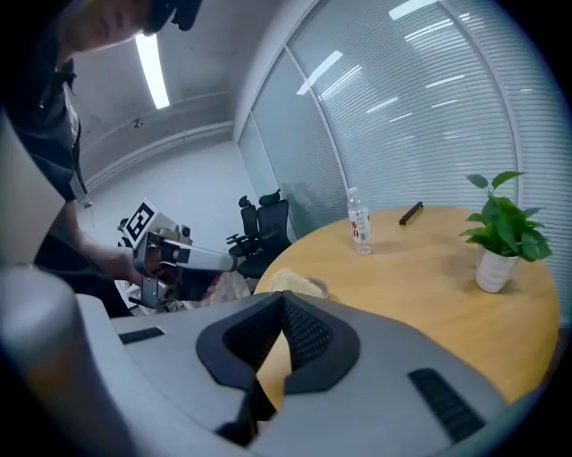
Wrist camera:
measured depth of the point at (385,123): 22.0 inches
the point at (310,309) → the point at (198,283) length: 6.9 inches
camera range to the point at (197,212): 96.9 inches
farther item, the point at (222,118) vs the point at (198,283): The point at (222,118)
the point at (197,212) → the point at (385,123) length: 120.7 inches
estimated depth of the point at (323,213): 55.3 inches
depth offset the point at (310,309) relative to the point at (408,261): -8.8 inches
